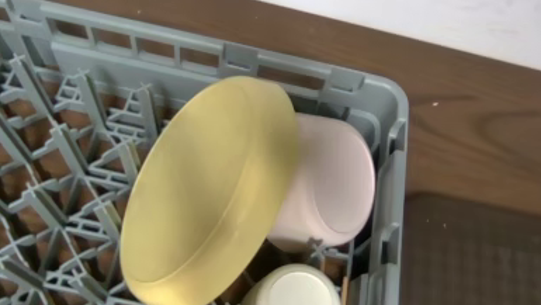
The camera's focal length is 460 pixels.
### Along the viewing direction, how far away is the plate at 205,197?
about 0.283 m

### Depth to pixel 97,190, please.
about 0.417 m

### Please tell me the depth of pixel 243,257 as seen from the camera.
about 0.258 m

### I'm trying to figure out if pixel 210,34 or pixel 370,224 is closer to the camera. Which?
pixel 370,224

